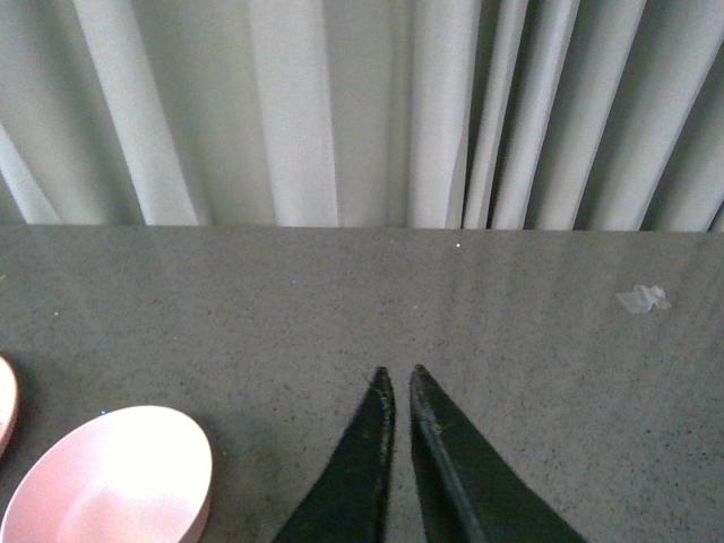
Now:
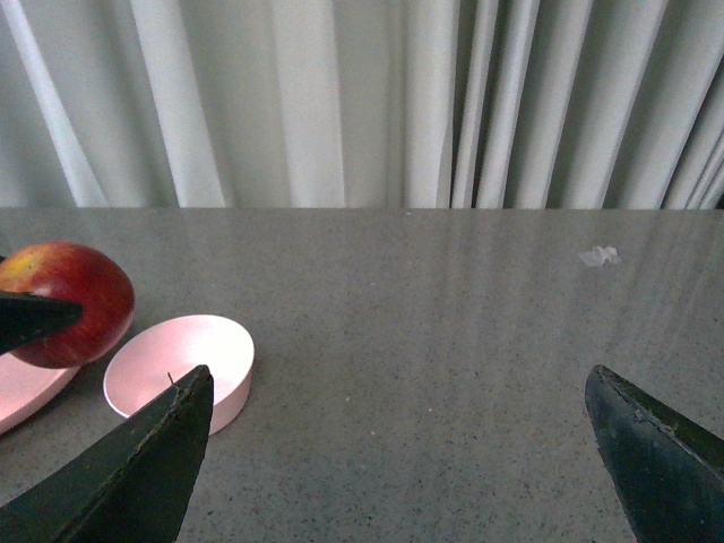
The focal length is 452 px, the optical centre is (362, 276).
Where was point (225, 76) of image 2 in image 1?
[192, 72]
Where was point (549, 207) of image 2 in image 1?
[578, 228]
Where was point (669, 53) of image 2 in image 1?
out of view
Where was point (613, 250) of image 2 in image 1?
[660, 291]
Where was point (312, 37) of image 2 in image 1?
[297, 26]
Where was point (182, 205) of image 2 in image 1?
[148, 222]
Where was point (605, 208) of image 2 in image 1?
[644, 230]
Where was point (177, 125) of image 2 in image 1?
[135, 131]
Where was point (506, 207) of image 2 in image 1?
[528, 227]
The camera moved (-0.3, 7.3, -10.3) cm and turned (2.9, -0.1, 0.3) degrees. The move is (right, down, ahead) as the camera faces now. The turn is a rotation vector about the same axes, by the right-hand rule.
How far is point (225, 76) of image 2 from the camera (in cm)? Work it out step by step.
Same point in image 1: (192, 72)
Lens distortion: small
Without the rotation = (192, 72) rotated by (-2.9, 0.1, -0.3) degrees = (195, 100)
Shift in x = 195 - 225 = -30 px
Pixels from centre = 195 - 362 = -167 px
Depth = (focal length × move right - pixels from centre × move ahead) / shift = (452 × (-0.3) - (-167) × (-10.3)) / (-30) = (-135.6 - 1720.1) / (-30) = -1855.7 / (-30) = 61.9 cm
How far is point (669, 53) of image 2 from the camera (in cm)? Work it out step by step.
Same point in image 1: out of view, so can't triangulate
Estimated depth ≈ 57.9 cm
